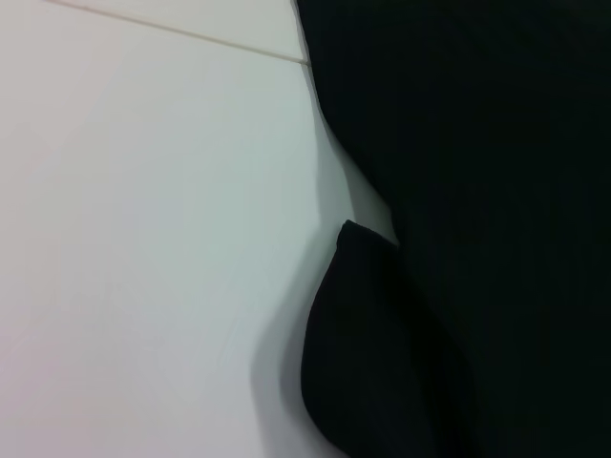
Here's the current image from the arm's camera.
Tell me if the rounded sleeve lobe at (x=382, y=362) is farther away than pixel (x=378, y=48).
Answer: no
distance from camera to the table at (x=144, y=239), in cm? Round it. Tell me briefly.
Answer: The z-distance from the camera to the table at (x=144, y=239) is 24 cm.
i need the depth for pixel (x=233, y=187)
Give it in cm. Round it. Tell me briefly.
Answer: Pixel (x=233, y=187) sits 27 cm from the camera.
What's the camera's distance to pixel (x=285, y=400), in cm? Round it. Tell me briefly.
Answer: Seen from the camera, pixel (x=285, y=400) lies at a depth of 22 cm.
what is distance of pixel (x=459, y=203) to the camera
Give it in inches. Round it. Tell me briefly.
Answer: From where the picture was taken, pixel (x=459, y=203) is about 13 in away.
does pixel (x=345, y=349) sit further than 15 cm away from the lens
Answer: yes
